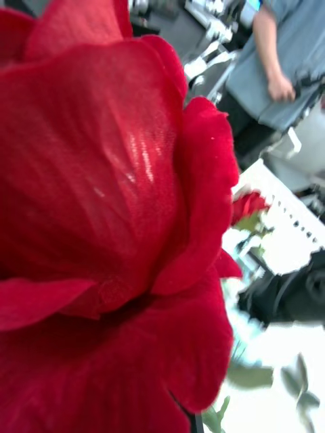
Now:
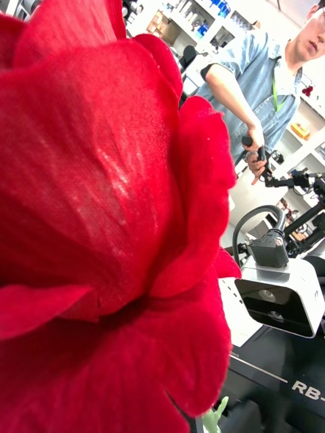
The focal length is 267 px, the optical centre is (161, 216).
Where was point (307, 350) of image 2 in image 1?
out of view
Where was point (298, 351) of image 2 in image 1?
out of view
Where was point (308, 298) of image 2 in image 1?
out of view
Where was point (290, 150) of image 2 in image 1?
out of view
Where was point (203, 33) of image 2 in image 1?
out of view
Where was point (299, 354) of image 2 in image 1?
out of view
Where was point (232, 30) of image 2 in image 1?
out of view
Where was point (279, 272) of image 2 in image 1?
out of view
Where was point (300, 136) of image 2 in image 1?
out of view
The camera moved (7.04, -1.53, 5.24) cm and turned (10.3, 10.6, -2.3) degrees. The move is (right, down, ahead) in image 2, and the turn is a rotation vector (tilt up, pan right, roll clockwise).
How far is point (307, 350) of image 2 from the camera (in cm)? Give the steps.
Match in image 1: out of view, so can't triangulate
Depth by eye ≈ 16.7 cm
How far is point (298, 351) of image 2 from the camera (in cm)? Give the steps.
Match in image 1: out of view, so can't triangulate
Depth by eye ≈ 16.9 cm
